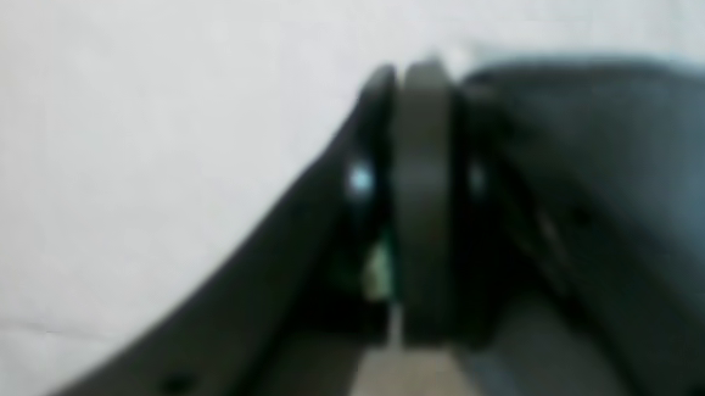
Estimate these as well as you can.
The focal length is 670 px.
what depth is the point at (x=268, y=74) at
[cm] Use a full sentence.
The point at (x=268, y=74) is at a depth of 26.4 centimetres.
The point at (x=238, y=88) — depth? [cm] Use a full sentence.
The photo places the point at (x=238, y=88) at a depth of 27.7 centimetres.
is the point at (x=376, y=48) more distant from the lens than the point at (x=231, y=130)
no
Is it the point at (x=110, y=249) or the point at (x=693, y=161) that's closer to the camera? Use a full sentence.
Comparing the point at (x=110, y=249) and the point at (x=693, y=161), the smaller distance from the camera belongs to the point at (x=693, y=161).
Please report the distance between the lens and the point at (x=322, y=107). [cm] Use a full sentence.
The point at (x=322, y=107) lies at roughly 24.1 centimetres from the camera.
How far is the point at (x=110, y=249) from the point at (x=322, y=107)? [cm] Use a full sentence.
The estimated distance from the point at (x=322, y=107) to the point at (x=110, y=249) is 14.3 centimetres.
